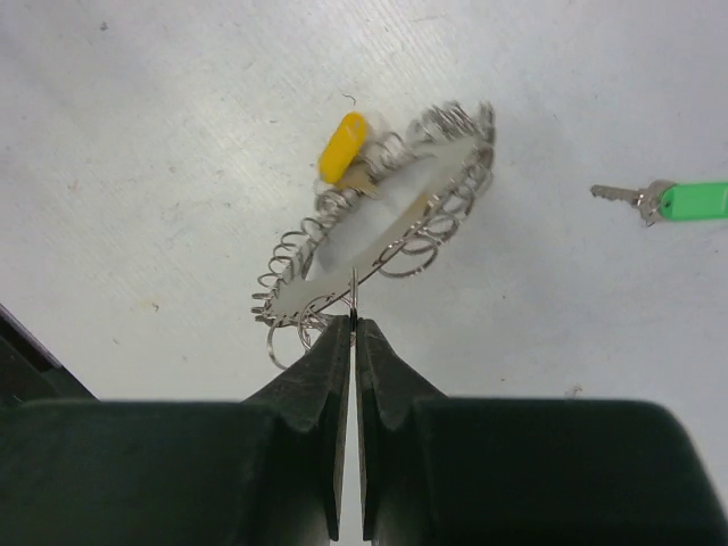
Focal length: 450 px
Should I tell a person facing the camera to turn to their left from the yellow key seen at (347,141) to find the green-headed silver key seen at (666,199)?

Yes.

Suppose a light puff of air blows the green-headed silver key seen at (666,199) slightly toward the camera's left. Do the green-headed silver key seen at (666,199) and the yellow key seen at (347,141) end up closer together or further apart?

Closer together.

